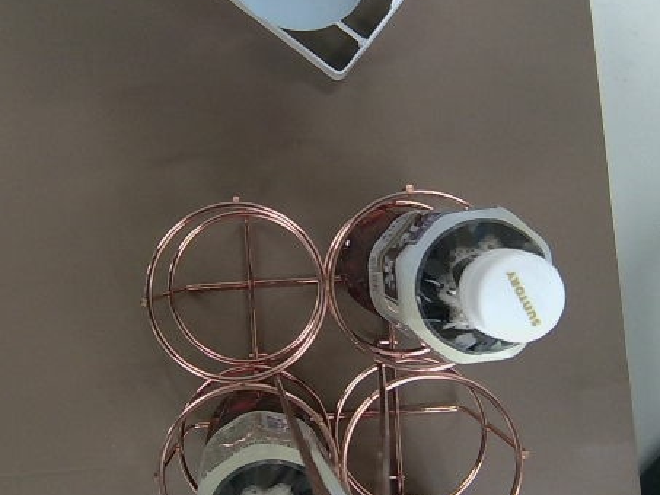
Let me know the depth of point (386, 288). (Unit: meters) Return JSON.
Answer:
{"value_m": 0.301}
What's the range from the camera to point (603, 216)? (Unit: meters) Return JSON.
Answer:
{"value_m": 0.454}
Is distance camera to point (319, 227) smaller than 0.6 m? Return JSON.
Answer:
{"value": true}
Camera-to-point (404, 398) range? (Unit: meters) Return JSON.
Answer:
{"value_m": 0.443}
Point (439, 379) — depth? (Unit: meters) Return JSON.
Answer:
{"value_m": 0.444}
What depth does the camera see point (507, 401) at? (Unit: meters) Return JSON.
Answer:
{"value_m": 0.446}
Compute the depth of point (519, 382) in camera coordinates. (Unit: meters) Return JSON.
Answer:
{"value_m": 0.447}
